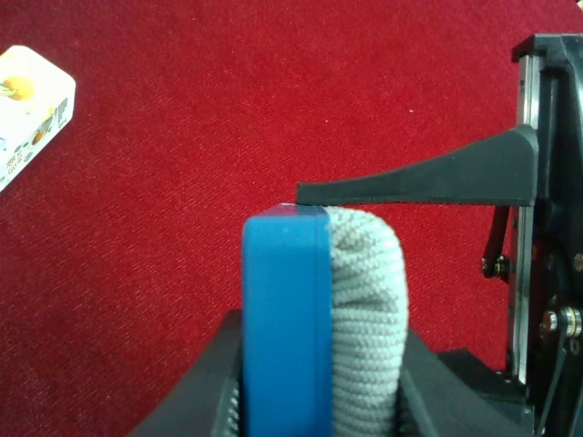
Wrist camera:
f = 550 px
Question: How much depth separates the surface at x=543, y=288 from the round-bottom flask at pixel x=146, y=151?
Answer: The camera can't see the round-bottom flask from here.

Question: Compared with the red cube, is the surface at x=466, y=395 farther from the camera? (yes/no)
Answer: I don't see the red cube anywhere in the frame.

